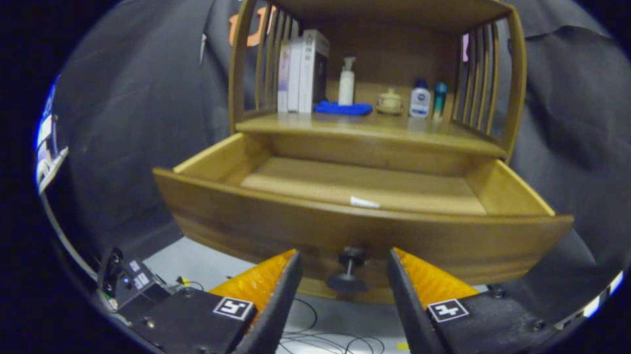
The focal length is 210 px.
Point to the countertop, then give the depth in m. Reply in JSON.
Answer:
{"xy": [371, 127], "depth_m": 0.368}

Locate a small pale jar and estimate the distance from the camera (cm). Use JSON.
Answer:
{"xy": [390, 101], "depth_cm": 52.4}

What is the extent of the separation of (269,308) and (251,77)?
1.06 meters

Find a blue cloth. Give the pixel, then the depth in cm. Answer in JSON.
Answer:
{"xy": [343, 110], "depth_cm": 51.0}

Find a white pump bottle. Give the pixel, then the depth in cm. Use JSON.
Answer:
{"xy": [347, 82], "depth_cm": 55.7}

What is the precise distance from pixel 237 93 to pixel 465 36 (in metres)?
0.66

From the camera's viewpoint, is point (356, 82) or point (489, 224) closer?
point (489, 224)

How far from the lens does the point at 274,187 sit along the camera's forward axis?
0.40 metres

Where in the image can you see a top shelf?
(384, 2)

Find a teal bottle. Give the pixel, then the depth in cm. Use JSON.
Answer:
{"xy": [439, 101], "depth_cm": 52.2}

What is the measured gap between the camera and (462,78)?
431mm

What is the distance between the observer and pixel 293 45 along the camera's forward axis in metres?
0.44

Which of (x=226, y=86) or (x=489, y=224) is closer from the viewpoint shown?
(x=489, y=224)

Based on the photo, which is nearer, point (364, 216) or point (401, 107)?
point (364, 216)

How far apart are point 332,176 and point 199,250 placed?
84.6 centimetres

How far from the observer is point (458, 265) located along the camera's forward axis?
138mm

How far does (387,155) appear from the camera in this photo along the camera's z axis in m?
0.46

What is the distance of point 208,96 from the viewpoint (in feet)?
3.20

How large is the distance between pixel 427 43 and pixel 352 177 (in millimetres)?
544

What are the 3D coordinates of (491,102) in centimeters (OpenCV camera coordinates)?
(36.7, -18.5, 29.9)

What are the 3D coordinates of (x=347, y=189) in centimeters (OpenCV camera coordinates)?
(5.9, 2.8, 39.2)

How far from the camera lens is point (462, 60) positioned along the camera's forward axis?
412 mm

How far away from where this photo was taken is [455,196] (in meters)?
0.35
